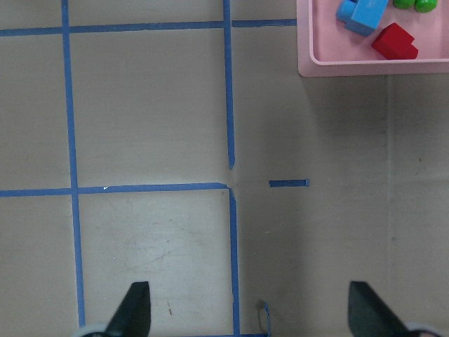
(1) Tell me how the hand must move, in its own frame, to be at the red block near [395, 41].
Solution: 22.0 centimeters right, then 20.1 centimeters up, then 31.7 centimeters forward.
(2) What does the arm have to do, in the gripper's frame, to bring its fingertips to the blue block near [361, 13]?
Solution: 17.1 centimeters right, then 23.8 centimeters up, then 31.6 centimeters forward.
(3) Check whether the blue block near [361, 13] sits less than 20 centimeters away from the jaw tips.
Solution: No.
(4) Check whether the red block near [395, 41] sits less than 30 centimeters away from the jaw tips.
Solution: No.
